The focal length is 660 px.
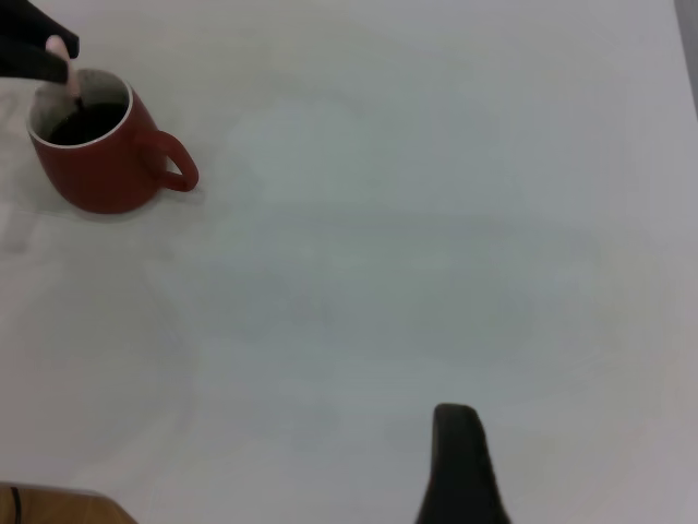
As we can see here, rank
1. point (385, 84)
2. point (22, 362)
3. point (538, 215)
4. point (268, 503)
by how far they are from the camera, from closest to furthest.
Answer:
point (268, 503) < point (22, 362) < point (538, 215) < point (385, 84)

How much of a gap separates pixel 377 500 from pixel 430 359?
11.1cm

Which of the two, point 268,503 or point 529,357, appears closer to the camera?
point 268,503

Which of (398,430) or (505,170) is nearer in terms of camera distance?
(398,430)

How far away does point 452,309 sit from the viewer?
0.529 metres

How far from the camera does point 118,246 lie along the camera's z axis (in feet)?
1.829

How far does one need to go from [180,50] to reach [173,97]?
61 millimetres

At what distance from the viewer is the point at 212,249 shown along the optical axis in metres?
0.556

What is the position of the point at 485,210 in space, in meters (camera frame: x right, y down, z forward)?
(0.123, -0.050, 0.573)

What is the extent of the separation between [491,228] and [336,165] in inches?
5.83

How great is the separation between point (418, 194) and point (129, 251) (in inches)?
9.86

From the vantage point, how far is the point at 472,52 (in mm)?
662

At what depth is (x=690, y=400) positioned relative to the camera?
1.620ft

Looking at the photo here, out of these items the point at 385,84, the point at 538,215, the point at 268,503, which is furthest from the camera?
the point at 385,84

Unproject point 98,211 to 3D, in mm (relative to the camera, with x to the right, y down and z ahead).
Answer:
(-206, -48, 564)

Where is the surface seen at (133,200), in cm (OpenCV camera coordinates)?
(-17.6, -5.7, 56.0)

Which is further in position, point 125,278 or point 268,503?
point 125,278

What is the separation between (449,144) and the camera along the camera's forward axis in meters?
0.608

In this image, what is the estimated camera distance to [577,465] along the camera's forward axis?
1.545 feet

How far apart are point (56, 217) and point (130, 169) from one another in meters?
0.093

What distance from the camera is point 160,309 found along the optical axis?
52.9 cm

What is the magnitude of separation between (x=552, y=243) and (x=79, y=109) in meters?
0.407

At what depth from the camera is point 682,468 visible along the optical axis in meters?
0.470
